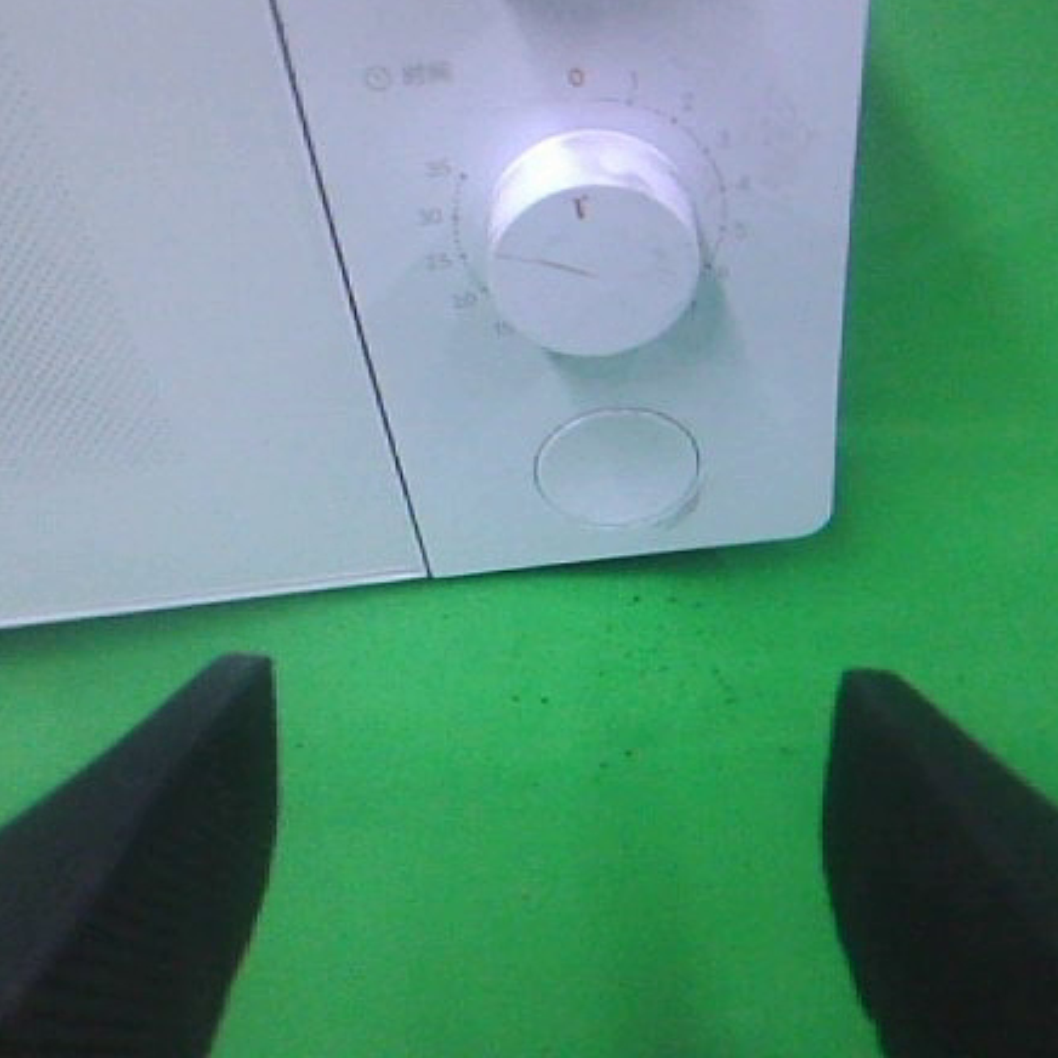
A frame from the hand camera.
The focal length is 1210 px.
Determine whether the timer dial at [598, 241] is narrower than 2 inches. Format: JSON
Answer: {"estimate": true}
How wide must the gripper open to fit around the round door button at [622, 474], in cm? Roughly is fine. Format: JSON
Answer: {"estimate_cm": 3}
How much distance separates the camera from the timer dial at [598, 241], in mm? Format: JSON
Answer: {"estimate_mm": 199}
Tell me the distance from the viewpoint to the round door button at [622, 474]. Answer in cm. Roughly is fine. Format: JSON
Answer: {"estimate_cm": 25}
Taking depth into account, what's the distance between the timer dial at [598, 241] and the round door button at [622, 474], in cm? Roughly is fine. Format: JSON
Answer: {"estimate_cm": 7}
